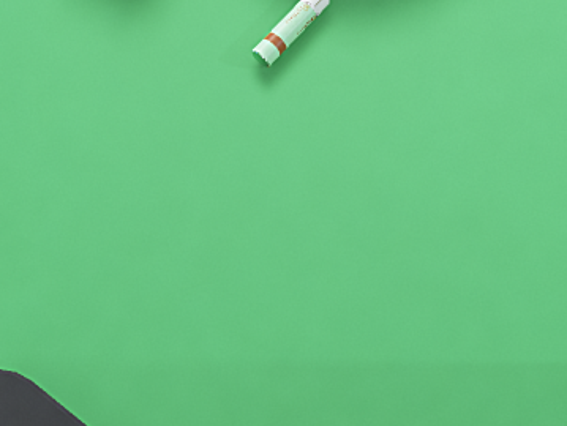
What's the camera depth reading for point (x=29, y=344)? around 0.573 m
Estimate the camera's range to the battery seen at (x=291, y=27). around 0.612 m
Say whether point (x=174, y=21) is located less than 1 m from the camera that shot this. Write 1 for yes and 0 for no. 1
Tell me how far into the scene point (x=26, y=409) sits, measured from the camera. around 0.550 m
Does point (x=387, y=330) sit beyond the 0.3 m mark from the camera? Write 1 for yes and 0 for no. 1
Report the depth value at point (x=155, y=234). around 0.587 m
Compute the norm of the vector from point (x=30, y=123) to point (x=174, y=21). around 0.082 m
